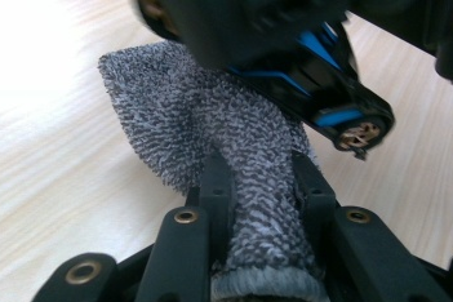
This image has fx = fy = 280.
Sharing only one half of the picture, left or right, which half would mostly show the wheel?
right
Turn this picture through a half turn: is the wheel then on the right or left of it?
left
